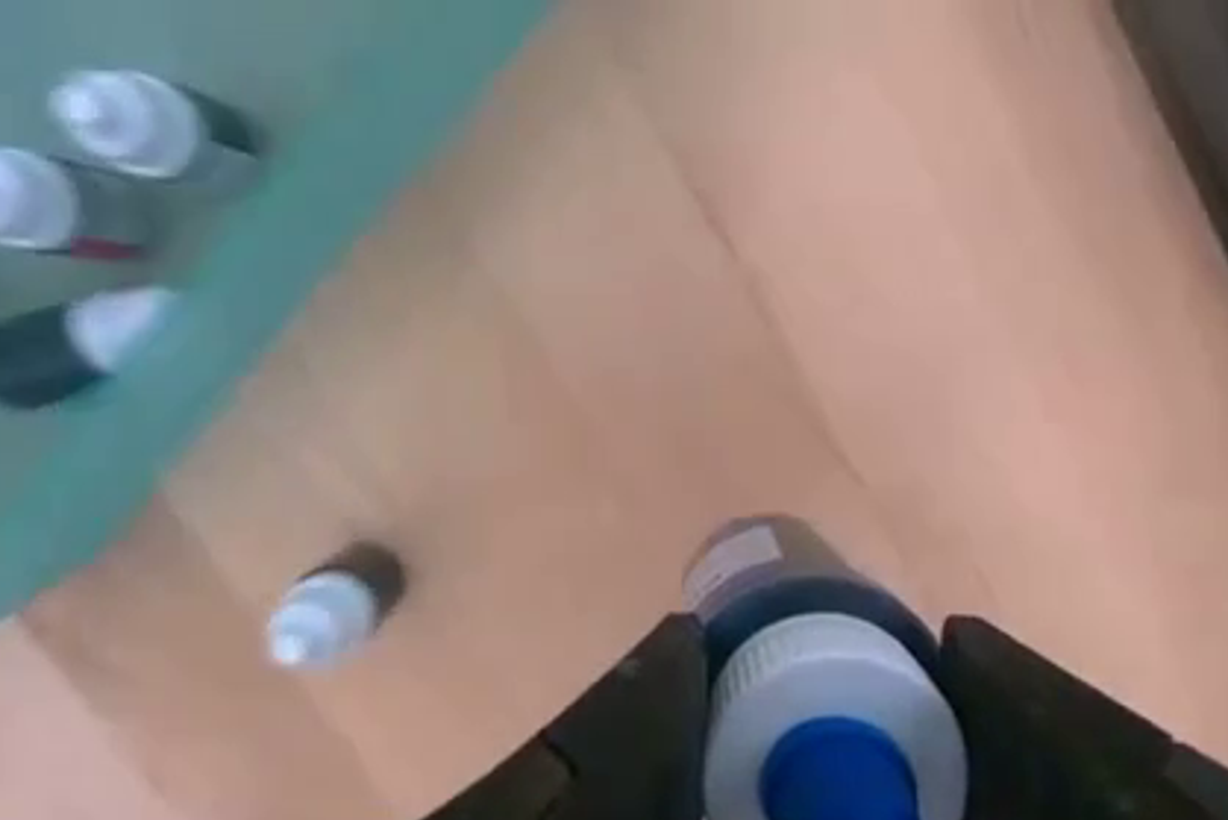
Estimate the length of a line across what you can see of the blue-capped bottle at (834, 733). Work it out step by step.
Real size ≈ 2.4 cm
Endpoints: (708, 745), (954, 722)
Apparent size = √((954 − 708)² + (745 − 722)²) = 247 px
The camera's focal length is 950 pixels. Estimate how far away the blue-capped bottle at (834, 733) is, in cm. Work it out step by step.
Distance = focal length × real size / apparent size = 950 × 2.4 / 247 = 9.2 cm
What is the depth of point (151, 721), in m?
0.234
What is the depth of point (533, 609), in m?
0.232
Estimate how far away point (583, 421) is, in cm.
22.3
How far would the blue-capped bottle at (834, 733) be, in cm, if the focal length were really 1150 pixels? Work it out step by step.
Distance = focal length × real size / apparent size = 1150 × 2.4 / 247 = 11.2 cm
